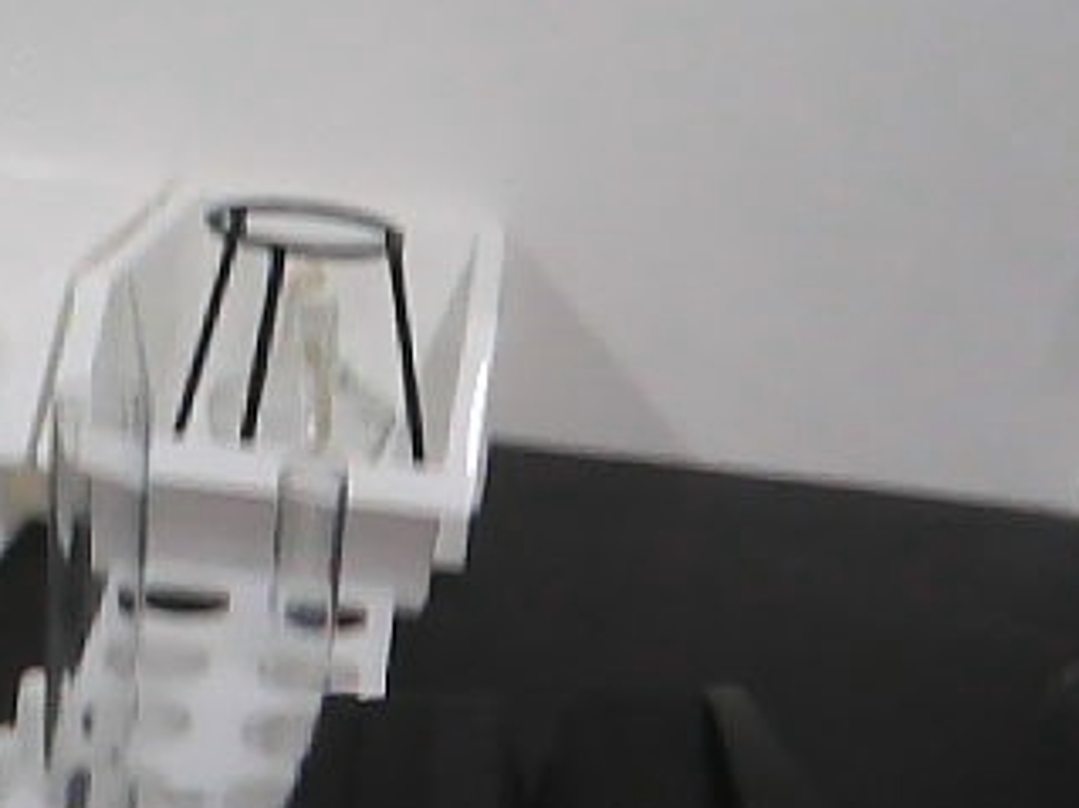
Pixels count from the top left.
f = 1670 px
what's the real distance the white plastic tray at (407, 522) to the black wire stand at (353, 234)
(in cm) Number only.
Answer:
15
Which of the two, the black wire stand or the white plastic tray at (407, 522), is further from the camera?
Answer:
black wire stand
